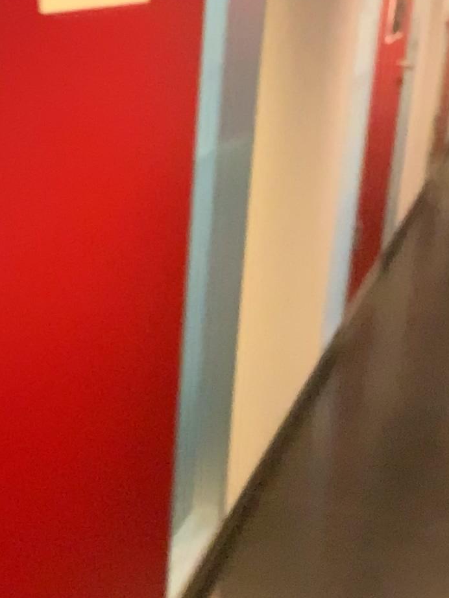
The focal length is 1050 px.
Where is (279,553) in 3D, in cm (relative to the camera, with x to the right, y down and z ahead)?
(15, 68, 287)

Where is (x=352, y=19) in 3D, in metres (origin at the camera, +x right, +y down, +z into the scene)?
(0.42, -0.92, 3.45)

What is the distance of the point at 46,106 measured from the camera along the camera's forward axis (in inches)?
55.0

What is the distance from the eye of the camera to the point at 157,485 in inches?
86.3

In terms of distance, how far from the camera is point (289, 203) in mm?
2936

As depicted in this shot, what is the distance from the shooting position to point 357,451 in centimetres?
349

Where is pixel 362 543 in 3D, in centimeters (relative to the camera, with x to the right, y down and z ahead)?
(38, 67, 293)

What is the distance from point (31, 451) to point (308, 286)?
1952 millimetres

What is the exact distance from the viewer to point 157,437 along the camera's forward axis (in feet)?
6.98

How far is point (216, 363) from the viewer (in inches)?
109

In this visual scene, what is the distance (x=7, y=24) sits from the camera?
4.07 feet

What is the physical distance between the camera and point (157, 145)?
1.85m

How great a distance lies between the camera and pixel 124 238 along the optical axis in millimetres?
1771
